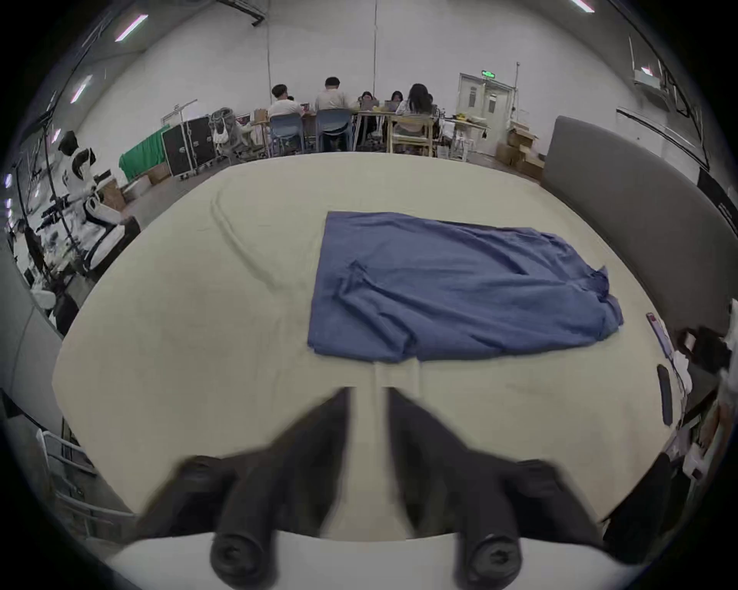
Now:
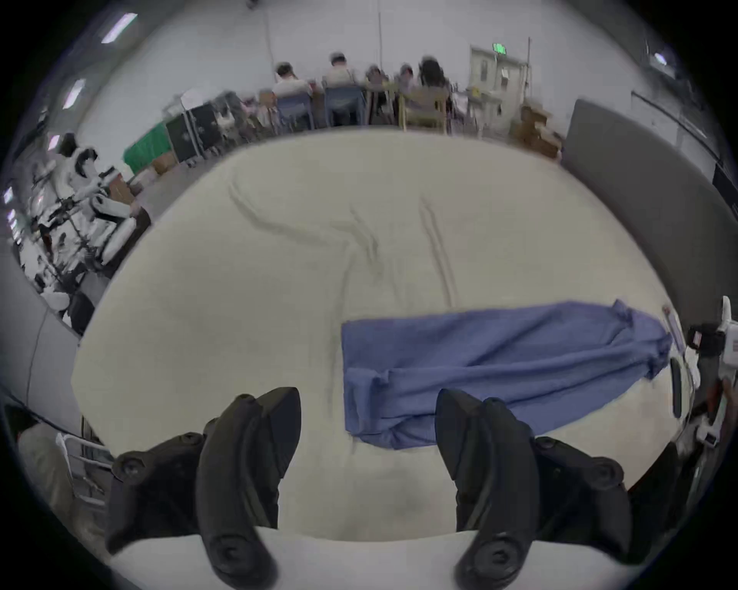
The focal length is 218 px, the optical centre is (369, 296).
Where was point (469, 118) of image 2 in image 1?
[455, 143]
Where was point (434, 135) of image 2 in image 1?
[419, 157]
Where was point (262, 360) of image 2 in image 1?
[222, 368]
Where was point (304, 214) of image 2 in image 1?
[278, 232]
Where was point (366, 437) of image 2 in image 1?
moved
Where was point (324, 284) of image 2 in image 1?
[287, 298]
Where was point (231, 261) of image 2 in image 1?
[205, 274]
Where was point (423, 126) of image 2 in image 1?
[409, 151]
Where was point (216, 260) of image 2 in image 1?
[192, 272]
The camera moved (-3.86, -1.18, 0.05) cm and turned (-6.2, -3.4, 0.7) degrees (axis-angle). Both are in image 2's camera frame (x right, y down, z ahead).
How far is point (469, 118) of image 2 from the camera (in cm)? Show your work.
In image 1: (455, 143)
Lens distortion: too large to triangulate
Depth ≈ 251.4 cm
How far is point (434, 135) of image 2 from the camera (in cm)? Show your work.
In image 1: (419, 157)
Lens distortion: too large to triangulate
Depth ≈ 91.6 cm
